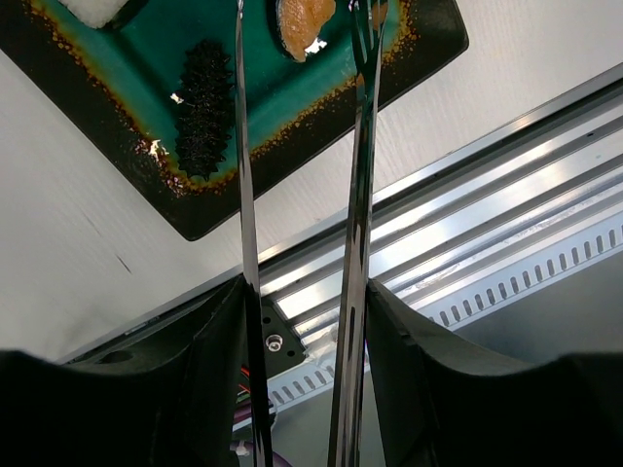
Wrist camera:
- left/right shift for the dark plate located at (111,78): 0.11 m left.
- fingertip plane to the dark plate: 0.11 m.
